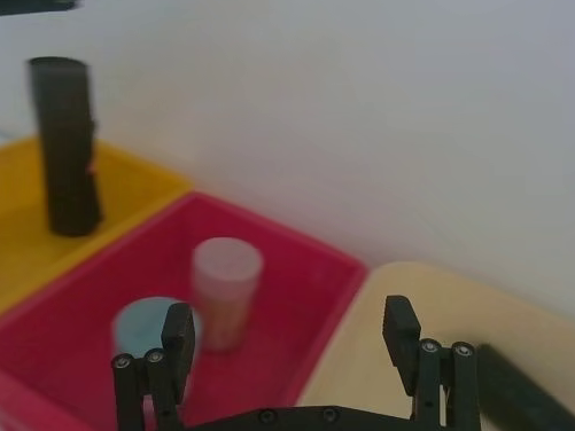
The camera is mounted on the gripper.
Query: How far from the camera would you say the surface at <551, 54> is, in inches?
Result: 12.5
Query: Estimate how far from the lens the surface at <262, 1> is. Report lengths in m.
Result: 0.378
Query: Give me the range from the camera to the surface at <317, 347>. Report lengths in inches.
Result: 11.2
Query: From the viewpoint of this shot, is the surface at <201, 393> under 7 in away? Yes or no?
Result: No
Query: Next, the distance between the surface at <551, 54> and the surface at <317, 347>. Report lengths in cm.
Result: 25.6
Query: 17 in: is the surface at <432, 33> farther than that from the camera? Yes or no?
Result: No
